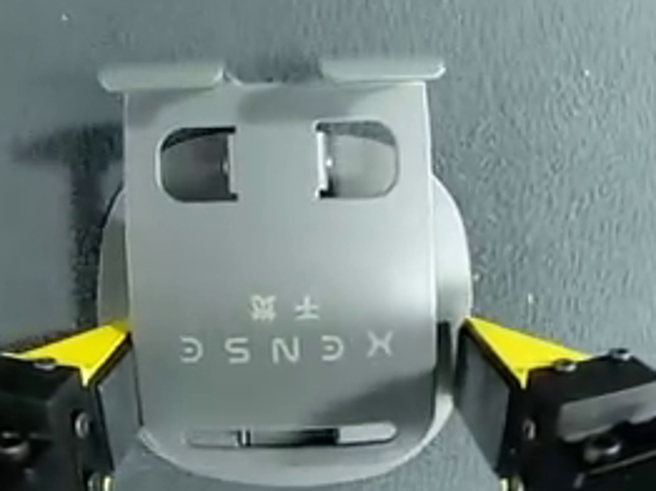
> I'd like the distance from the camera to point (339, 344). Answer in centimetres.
Roughly 10.0 cm
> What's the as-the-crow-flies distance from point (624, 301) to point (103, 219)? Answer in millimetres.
Roughly 129 mm
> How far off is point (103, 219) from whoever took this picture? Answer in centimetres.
Roughly 11.3 cm
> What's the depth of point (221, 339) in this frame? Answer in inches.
Roughly 3.9 in
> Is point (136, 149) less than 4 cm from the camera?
No
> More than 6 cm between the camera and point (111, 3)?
Yes
